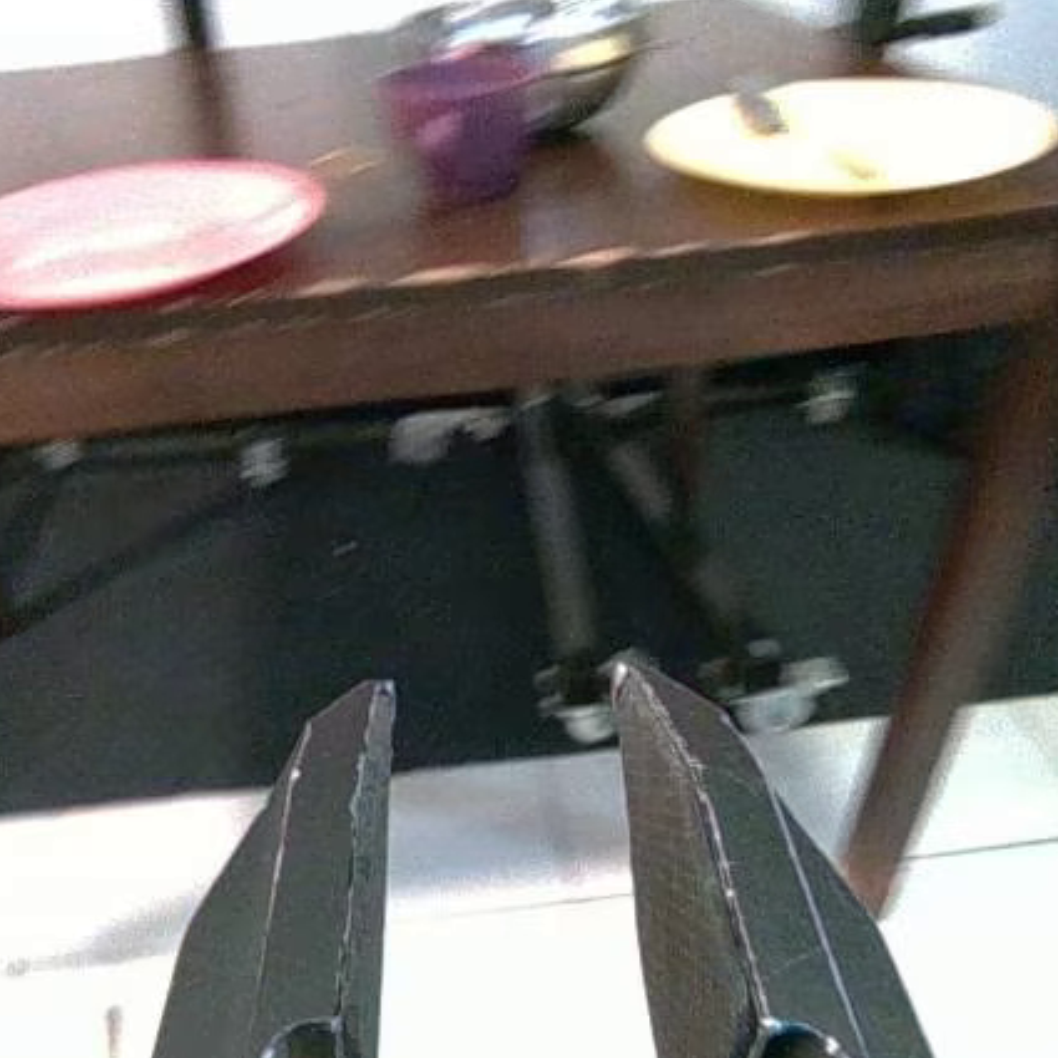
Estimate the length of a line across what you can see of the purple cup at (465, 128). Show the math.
Real span ≈ 6.8 cm
Edge pixels: (404, 141), (524, 116)
Span in pixels = sqrt((524 - 404)^2 + (141 - 116)^2) = 123 px
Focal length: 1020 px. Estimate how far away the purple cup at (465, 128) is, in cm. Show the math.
Depth = focal length * real span / span in pixels = 1020 * 6.8 / 123 = 56.4 cm
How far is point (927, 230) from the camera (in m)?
0.498
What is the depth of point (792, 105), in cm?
64.0
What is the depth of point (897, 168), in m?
0.549
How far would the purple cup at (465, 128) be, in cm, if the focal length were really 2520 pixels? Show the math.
Depth = focal length * real span / span in pixels = 2520 * 6.8 / 123 = 139.3 cm
